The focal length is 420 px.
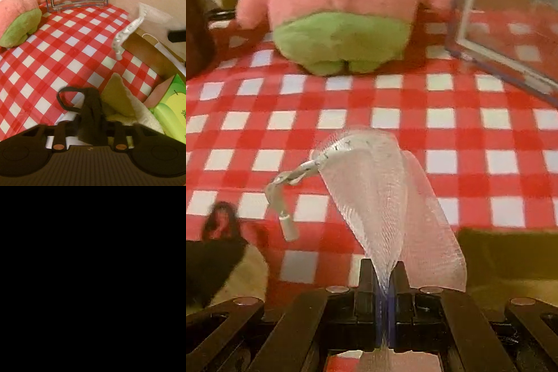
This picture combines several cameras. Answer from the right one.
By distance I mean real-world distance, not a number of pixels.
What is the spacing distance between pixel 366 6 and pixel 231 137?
0.631 feet

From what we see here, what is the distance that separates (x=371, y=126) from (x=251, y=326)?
335 millimetres

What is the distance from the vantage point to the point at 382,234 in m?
0.137

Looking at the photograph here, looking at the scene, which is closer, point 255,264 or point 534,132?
point 255,264

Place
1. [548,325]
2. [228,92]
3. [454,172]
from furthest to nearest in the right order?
[228,92] > [454,172] > [548,325]

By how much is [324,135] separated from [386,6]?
14.5cm

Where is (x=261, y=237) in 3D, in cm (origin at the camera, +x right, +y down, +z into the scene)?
(-9.2, 4.4, 34.3)

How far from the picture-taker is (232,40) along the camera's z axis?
547 millimetres

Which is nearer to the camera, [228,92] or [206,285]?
[206,285]

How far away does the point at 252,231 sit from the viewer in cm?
34.9

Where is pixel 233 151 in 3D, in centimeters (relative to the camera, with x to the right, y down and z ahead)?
(-14.0, -3.4, 41.1)

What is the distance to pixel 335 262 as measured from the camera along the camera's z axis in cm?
32.2

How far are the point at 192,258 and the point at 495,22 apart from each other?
1.183 ft

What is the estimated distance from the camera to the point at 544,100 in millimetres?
406

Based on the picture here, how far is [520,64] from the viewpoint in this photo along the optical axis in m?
0.408

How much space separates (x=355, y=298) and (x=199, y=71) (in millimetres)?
493

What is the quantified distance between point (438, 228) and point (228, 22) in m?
0.563

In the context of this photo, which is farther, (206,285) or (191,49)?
(191,49)

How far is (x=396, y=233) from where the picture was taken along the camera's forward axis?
0.448 feet

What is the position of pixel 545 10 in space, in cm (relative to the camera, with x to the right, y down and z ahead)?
(16.9, -17.0, 36.0)

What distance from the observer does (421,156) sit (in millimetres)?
380

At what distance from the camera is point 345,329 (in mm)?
99

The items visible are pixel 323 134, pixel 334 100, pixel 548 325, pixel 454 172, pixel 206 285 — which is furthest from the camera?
pixel 334 100
